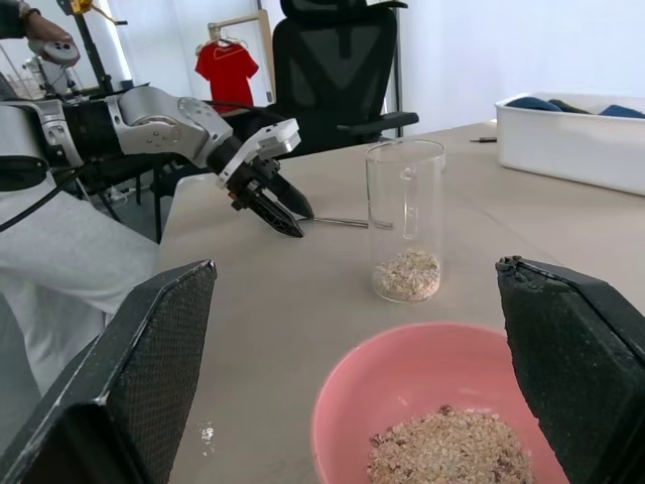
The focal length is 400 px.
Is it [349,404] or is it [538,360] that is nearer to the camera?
[538,360]

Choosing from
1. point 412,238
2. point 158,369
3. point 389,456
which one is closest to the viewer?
point 158,369

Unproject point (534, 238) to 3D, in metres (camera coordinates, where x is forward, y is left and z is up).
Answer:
(0.399, -0.218, 0.004)

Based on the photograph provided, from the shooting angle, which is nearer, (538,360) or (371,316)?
(538,360)

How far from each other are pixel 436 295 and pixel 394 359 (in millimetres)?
131

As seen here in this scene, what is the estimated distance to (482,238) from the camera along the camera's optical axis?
414mm

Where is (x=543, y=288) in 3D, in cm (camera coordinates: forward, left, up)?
(7.8, -4.5, -0.9)

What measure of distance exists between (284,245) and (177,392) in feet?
1.27

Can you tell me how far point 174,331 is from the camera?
7.3 cm

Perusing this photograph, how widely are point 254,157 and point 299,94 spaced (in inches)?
31.30

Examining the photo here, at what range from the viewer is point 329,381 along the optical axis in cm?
20.3

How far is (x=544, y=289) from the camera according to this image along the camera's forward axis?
0.256 ft

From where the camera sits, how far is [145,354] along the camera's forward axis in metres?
0.06

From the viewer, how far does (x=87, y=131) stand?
380 millimetres

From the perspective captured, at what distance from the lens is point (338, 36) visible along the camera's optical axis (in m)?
1.06

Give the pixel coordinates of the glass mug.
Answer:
(405,218)

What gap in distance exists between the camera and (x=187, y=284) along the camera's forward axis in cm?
8.2
